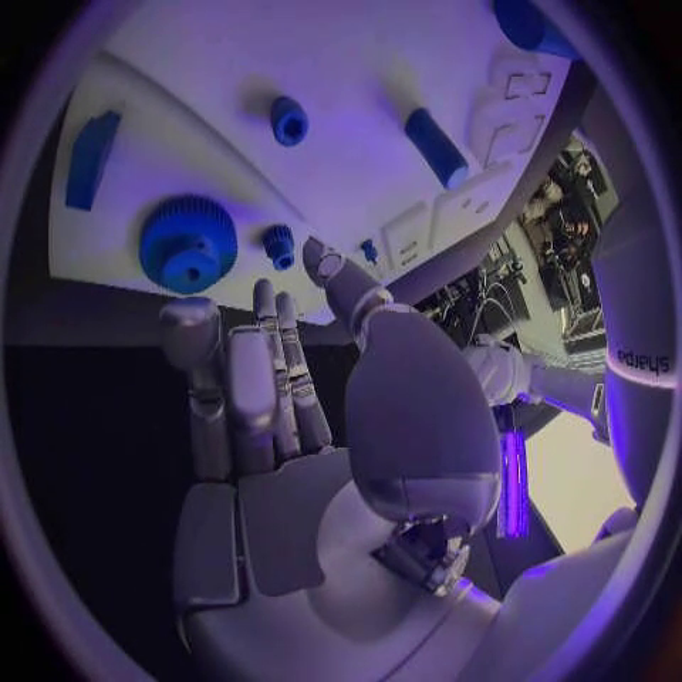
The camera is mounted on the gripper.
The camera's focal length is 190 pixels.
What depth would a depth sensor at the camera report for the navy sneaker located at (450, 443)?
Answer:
no navy sneaker in view
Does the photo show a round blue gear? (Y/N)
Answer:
Y
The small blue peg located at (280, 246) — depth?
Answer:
12 cm
